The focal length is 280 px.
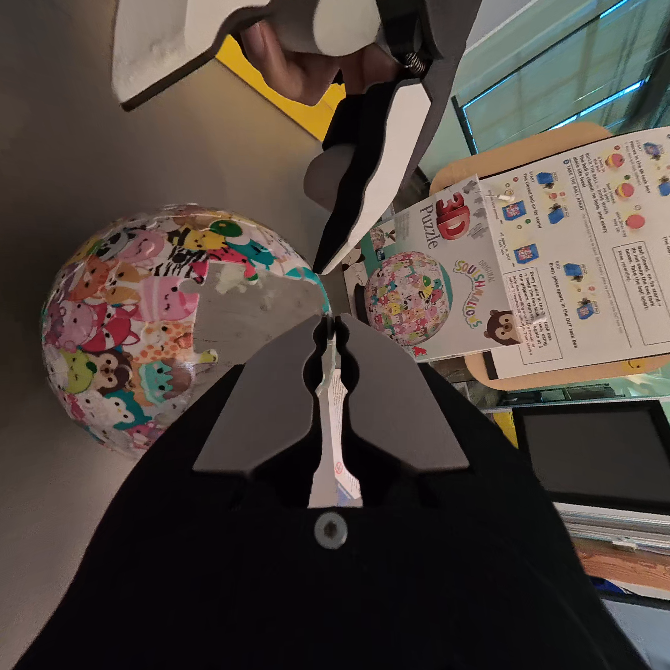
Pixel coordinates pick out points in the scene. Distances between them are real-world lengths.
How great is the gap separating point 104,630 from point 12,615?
15.7 centimetres

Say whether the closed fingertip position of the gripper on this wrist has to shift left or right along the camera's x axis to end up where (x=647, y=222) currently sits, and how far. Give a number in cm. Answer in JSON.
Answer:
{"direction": "right", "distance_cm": 39.4}

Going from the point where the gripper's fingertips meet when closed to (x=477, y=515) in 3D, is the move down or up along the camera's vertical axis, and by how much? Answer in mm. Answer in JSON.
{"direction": "down", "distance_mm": 43}

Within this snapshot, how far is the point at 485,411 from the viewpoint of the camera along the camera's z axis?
11.743 ft

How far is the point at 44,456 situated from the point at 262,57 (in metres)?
0.220

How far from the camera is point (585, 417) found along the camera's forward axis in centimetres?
75.0

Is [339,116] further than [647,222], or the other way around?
[647,222]

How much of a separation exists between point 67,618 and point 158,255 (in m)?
0.088

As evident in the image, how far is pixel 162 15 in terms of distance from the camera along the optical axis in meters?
0.060

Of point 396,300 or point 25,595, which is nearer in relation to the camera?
point 25,595

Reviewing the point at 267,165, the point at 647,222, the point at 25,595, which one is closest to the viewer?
the point at 25,595

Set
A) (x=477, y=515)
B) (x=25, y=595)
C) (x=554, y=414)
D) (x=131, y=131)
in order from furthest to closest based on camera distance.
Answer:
1. (x=554, y=414)
2. (x=131, y=131)
3. (x=25, y=595)
4. (x=477, y=515)

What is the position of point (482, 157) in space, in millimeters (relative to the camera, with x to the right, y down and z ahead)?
(214, -257, 408)

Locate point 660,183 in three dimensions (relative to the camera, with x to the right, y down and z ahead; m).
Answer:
(0.413, -0.193, 0.357)

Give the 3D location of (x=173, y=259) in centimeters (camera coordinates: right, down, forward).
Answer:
(-5.4, -2.5, 9.4)

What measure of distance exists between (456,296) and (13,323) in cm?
35.1

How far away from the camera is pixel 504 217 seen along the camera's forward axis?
0.394m

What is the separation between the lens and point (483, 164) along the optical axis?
40.7 centimetres

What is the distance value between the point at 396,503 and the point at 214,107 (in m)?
0.369

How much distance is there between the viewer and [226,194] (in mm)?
269

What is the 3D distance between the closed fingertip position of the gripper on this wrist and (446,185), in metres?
0.387

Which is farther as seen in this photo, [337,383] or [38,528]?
[337,383]

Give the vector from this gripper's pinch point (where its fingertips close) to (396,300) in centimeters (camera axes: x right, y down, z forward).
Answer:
(8.1, -3.7, 21.8)

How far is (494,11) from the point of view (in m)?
2.282

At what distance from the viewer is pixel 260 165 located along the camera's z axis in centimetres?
31.7

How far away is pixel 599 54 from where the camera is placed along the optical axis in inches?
126.59

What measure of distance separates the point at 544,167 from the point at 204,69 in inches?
17.01
